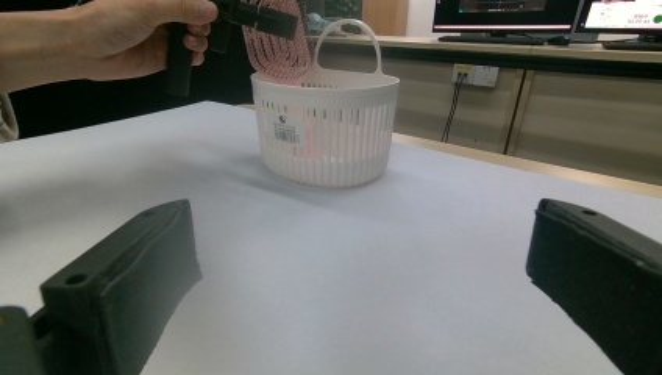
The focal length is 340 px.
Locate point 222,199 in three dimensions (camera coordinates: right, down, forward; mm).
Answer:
(-104, 12, 326)

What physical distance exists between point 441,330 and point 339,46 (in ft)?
5.168

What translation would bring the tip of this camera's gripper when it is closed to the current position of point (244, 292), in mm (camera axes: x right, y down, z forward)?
(-64, 61, 104)

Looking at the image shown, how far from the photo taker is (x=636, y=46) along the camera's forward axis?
3.788 feet

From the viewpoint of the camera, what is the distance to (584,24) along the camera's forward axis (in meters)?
1.371

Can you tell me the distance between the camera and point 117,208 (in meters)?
0.310

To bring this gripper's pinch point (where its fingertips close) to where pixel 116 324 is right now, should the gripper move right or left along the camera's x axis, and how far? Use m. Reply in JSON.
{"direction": "left", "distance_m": 0.045}

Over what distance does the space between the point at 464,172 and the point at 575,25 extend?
4.853 feet

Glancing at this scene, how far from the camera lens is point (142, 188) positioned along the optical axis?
0.346 m

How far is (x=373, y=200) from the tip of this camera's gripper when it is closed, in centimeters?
21.6

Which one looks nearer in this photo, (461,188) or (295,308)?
(295,308)

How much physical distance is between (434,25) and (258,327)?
1866 mm

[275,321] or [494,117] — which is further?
[494,117]

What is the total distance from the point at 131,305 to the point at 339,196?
0.275 m

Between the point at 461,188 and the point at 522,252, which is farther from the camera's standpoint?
the point at 461,188

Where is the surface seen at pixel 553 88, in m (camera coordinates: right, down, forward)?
(0.829, -0.366, 1.253)

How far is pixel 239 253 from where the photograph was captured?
0.252 m

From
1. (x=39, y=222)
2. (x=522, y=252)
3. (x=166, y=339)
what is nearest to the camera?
(x=166, y=339)

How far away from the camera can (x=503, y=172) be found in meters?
0.383

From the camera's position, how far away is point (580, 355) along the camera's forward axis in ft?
0.574

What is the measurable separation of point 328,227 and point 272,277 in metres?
0.071

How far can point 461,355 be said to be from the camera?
176 millimetres

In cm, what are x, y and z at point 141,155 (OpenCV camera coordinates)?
(-24.0, -4.0, 42.8)

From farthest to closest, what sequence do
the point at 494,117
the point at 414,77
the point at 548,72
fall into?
the point at 414,77, the point at 494,117, the point at 548,72

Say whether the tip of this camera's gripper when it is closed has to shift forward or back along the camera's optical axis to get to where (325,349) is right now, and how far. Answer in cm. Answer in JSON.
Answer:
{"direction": "forward", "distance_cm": 6.7}

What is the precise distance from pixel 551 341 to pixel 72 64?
15.62 inches

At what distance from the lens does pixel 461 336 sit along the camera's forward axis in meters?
0.186
